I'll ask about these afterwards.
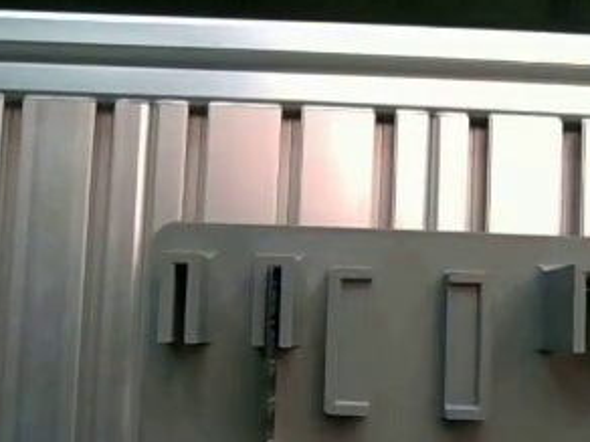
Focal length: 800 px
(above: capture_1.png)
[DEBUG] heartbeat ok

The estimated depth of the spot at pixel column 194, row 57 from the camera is 34.9 centimeters.
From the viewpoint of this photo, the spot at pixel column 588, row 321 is 32.1 centimeters away.
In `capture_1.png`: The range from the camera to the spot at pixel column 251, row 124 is 34.2 centimeters.
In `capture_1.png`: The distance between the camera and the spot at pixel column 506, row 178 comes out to 33.5 centimeters.
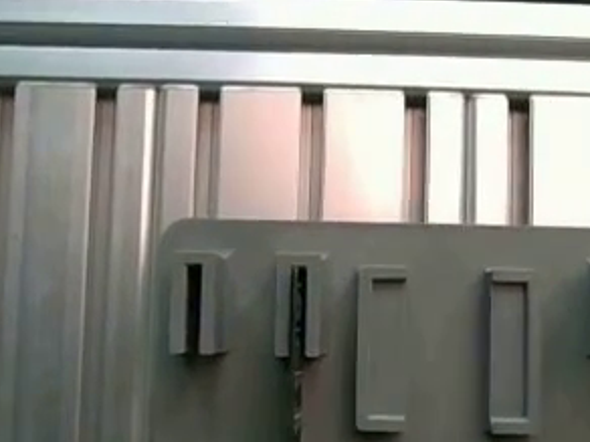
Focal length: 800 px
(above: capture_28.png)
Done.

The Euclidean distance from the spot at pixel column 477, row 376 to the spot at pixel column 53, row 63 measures 19.9 centimeters.
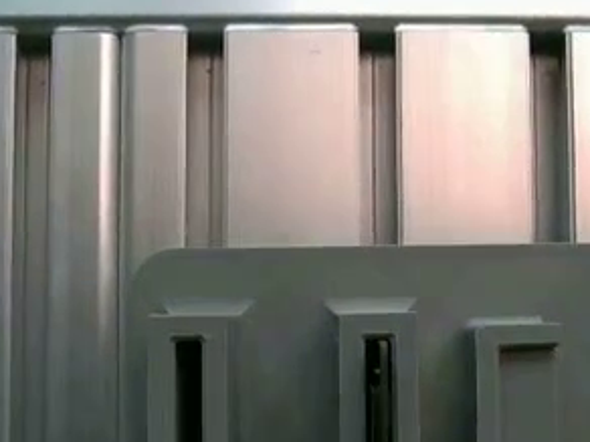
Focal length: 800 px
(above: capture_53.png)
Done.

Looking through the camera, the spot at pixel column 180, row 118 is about 18.5 centimeters away.
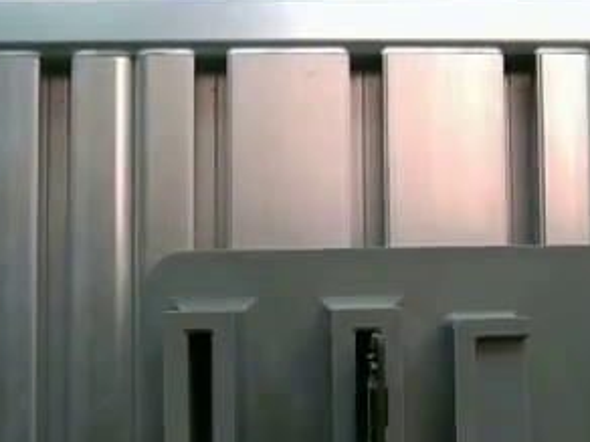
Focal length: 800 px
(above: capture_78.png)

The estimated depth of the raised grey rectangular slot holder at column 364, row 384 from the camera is 18.0 centimeters.
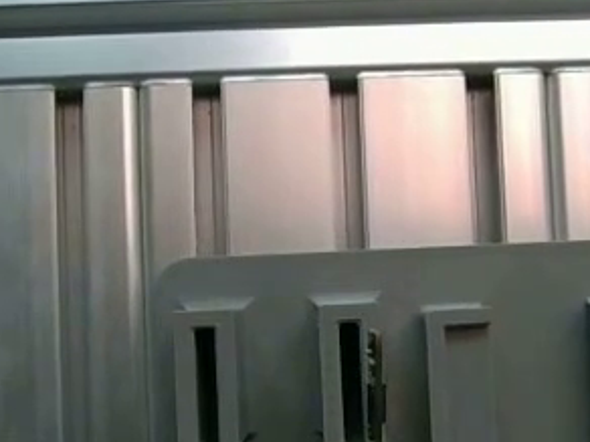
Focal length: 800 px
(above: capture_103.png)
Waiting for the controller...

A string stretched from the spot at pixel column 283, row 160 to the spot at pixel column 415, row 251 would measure 4.6 centimeters.
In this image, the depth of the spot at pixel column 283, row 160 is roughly 23.1 centimeters.
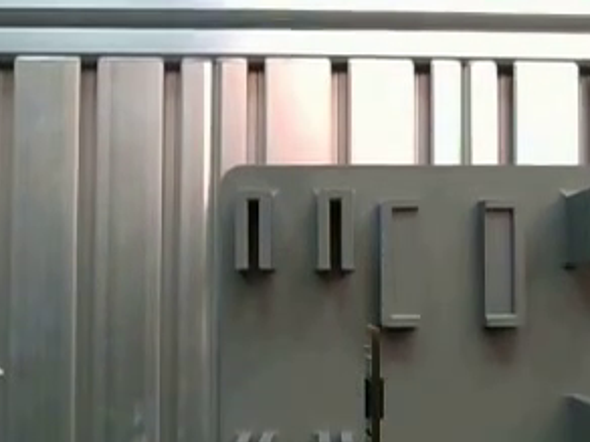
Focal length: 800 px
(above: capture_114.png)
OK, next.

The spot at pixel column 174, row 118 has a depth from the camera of 38.7 centimeters.
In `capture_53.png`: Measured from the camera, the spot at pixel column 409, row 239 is 18.0 centimeters away.
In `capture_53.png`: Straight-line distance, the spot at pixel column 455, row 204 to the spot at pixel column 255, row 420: 6.6 centimeters.
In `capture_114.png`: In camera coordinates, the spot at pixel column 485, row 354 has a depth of 36.4 centimeters.
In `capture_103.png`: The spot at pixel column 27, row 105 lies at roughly 23.4 centimeters from the camera.
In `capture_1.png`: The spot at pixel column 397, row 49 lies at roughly 34.3 centimeters from the camera.
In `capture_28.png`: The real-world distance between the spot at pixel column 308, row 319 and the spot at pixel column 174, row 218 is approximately 6.9 centimeters.
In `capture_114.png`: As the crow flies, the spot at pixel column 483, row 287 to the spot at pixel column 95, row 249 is 18.0 centimeters.
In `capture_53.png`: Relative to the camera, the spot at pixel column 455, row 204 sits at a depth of 18.1 centimeters.
